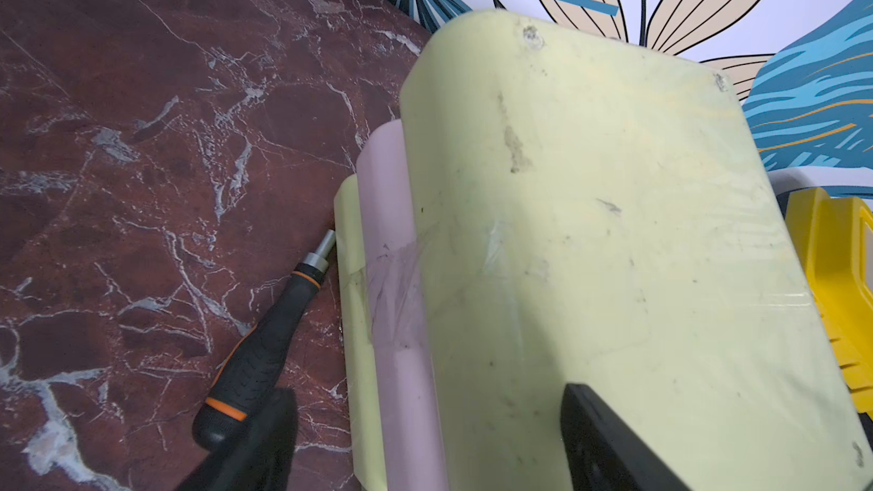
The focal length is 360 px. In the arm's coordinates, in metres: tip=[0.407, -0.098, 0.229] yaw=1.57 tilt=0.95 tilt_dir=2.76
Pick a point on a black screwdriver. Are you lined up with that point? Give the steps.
Black screwdriver: pixel (261, 355)
Going straight down, the gripper lands at: (294, 371)
Offset right in the picture ≈ -0.027 m
Offset up in the picture ≈ 0.010 m
Picture right, in the arm's axes = (cos(yaw), sin(yaw)) = (cos(1.57), sin(1.57)) = (0.001, 1.000)
Picture up, in the arm's axes = (-sin(yaw), cos(yaw)) = (-1.000, 0.001)
Move = offset right · picture right + offset up · picture up = -0.027 · (0.001, 1.000) + 0.010 · (-1.000, 0.001) = (-0.010, -0.027) m
Target = tip + move = (0.407, -0.098) + (-0.010, -0.027) = (0.397, -0.125) m
Length of the move = √((-0.010)² + (-0.027)²) = 0.029 m
Lined up (within 0.02 m)? 0.029 ≥ 0.02, so no
